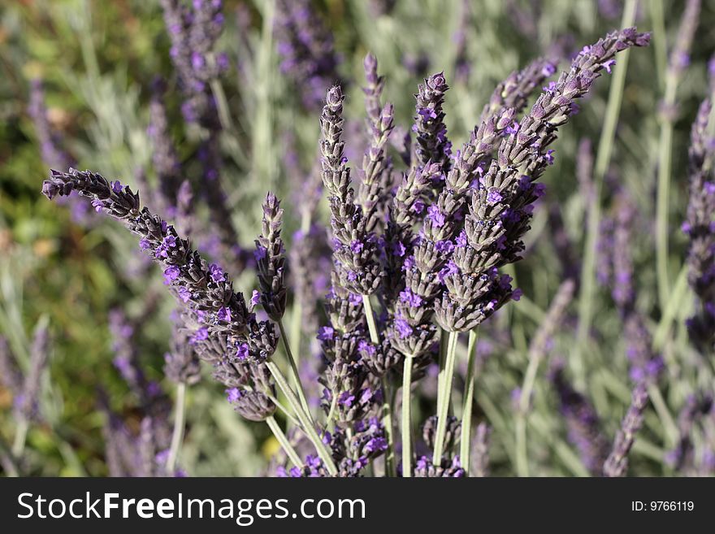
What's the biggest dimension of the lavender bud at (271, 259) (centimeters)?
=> 3.2
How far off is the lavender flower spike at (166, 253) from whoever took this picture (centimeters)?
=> 24.6
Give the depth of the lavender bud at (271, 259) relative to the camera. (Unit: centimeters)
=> 26.8
